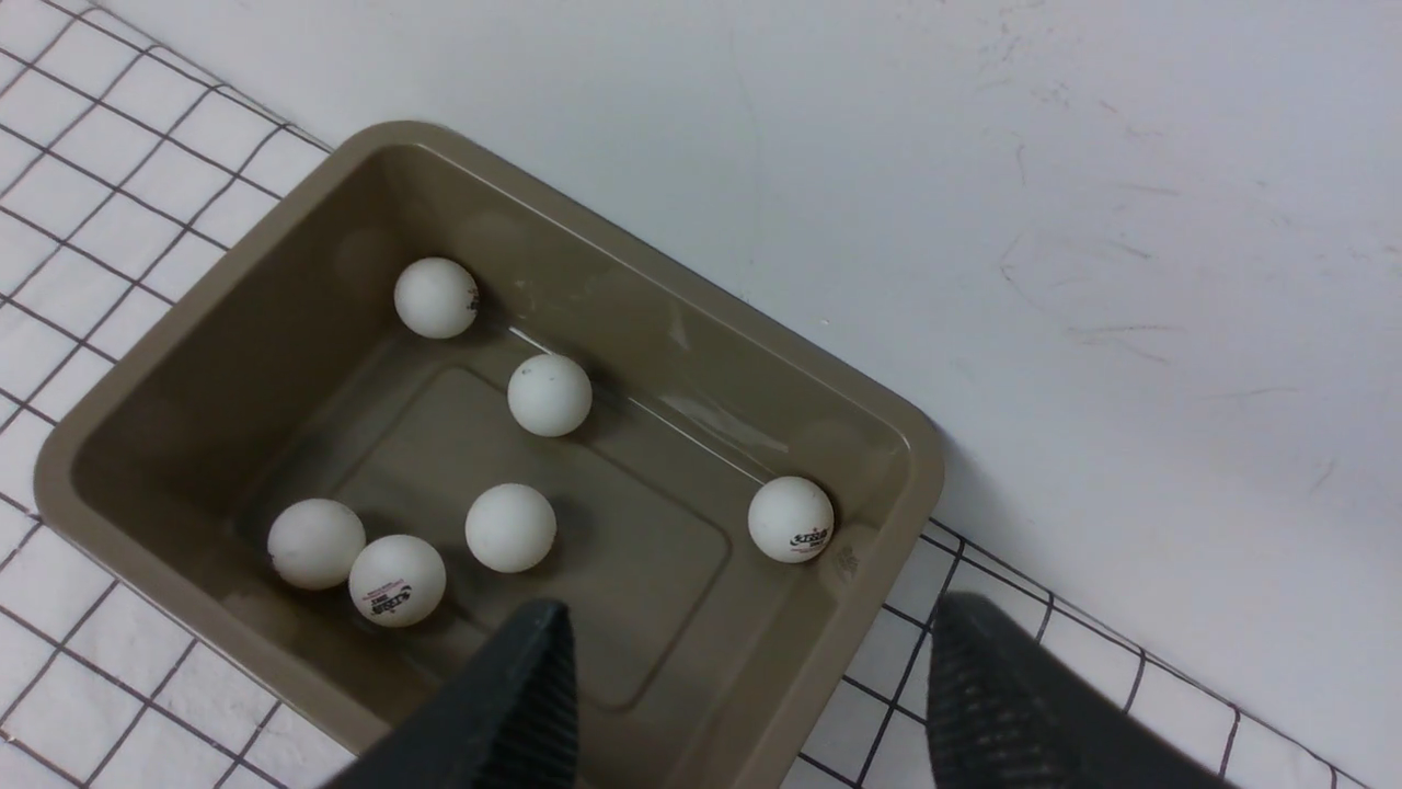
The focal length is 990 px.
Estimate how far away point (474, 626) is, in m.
0.458
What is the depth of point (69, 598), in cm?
44.5
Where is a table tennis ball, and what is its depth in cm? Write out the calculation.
Pixel: (319, 533)
Endpoints: (290, 583), (337, 502)
Apparent size = √((337 − 290)² + (583 − 502)²) = 94 px
Actual size ≈ 3.9 cm
Depth = focal length × actual size / apparent size = 990 × 3.9 / 94 = 41.1 cm
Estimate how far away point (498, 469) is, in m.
0.489
